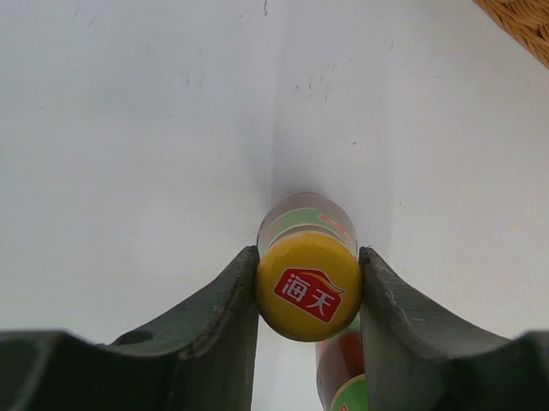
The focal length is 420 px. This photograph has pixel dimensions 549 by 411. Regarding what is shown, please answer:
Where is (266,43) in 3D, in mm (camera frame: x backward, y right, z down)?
(-309, -5, -120)

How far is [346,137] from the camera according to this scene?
30.7 cm

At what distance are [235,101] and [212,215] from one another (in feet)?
0.284

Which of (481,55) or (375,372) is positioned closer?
(375,372)

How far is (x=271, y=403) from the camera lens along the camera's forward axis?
1.046 feet

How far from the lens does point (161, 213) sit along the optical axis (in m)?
0.319

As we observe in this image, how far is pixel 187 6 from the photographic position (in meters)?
0.313

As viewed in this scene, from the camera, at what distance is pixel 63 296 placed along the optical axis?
1.075ft

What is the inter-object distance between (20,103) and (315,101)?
8.55 inches

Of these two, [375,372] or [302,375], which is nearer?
[375,372]

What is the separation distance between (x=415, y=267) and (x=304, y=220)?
0.190 meters

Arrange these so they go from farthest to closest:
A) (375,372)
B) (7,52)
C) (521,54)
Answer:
1. (7,52)
2. (521,54)
3. (375,372)

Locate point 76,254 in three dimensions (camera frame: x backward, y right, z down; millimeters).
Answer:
(-325, -147, 37)

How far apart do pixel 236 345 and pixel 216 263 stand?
0.227m

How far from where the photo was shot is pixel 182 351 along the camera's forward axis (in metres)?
0.062

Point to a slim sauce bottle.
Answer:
[307, 281]

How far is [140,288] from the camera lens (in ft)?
1.059

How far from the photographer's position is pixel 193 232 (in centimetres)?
31.8
